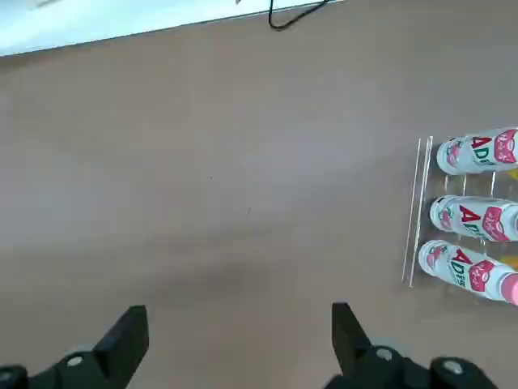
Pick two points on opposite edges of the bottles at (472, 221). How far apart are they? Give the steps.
Real size ≈ 7.1 cm
Opposite edges: (471, 237), (476, 196)
Apparent size = sqrt((476 - 471)^2 + (237 - 196)^2) = 41 px
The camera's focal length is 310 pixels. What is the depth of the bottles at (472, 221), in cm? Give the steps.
Depth = focal length * real size / apparent size = 310 * 7.1 / 41 = 53.7 cm
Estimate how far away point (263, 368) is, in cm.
62.5
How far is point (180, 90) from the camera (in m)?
0.618
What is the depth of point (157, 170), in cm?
62.2
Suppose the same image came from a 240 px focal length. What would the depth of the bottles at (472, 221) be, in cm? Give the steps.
Depth = focal length * real size / apparent size = 240 * 7.1 / 41 = 41.6 cm
